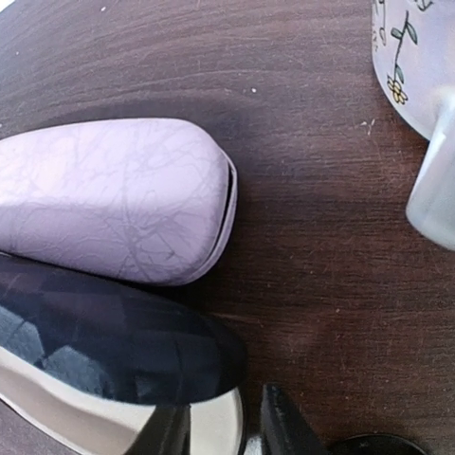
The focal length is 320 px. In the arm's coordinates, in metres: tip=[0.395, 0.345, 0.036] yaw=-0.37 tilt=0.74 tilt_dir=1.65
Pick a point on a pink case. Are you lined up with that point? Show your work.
Pink case: pixel (125, 199)
Going straight down, the gripper lands at: (232, 392)
Gap right in the image ~ -0.026 m
Gap up in the image ~ 0.064 m
Image right, in the arm's axes = (cos(yaw), sin(yaw)) = (cos(-0.37), sin(-0.37)) = (0.932, -0.362)
Image up, in the arm's axes = (-sin(yaw), cos(yaw)) = (0.362, 0.932)
Move = gap right * image right + gap up * image up = -0.026 * (0.932, -0.362) + 0.064 * (0.362, 0.932) = (-0.001, 0.069) m
Goal = tip + move = (0.395, 0.345) + (-0.001, 0.069) = (0.394, 0.414) m
Length of the move = sqrt((-0.001)**2 + 0.069**2) = 0.069 m
Lined up (within 0.02 m)? 0.069 >= 0.02, so no
